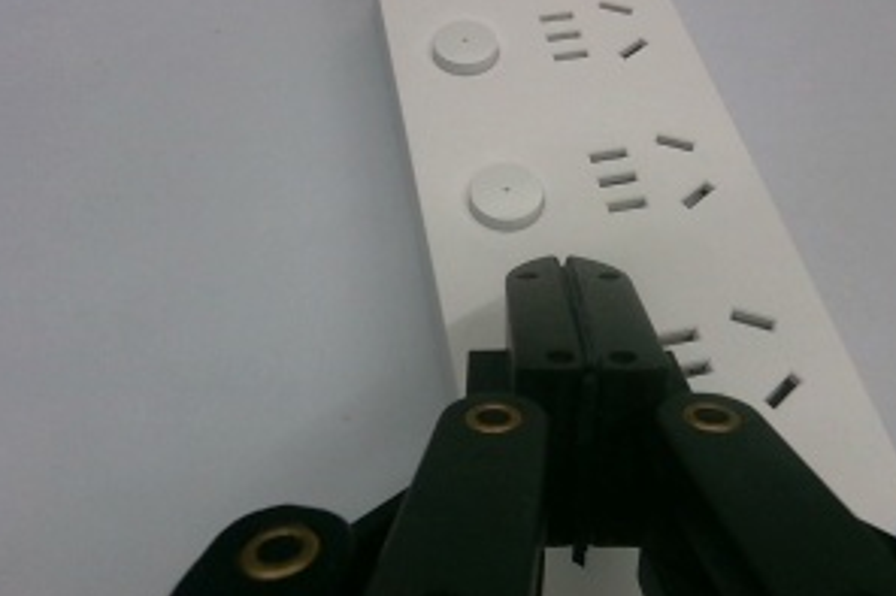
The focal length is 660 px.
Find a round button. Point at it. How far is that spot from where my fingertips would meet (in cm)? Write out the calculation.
Where the fingertips would meet: at (546, 319), depth ≈ 10.8 cm
Round button: at (507, 195), depth ≈ 12.8 cm
Ahead = object depth − fingertip depth = 12.8 − 10.8 = 2.0 cm
Right of the fingertips ≈ -0.7 cm
Down from the fingertips ≈ -2.5 cm
Total distance = √(ahead² + right² + down²) = √(2.0² + (-0.7)² + (-2.5)²) = 3.3 cm
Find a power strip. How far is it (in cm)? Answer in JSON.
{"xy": [634, 198], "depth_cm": 13.0}
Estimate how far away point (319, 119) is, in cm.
17.6
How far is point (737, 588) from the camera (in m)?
0.06
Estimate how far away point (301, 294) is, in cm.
15.1
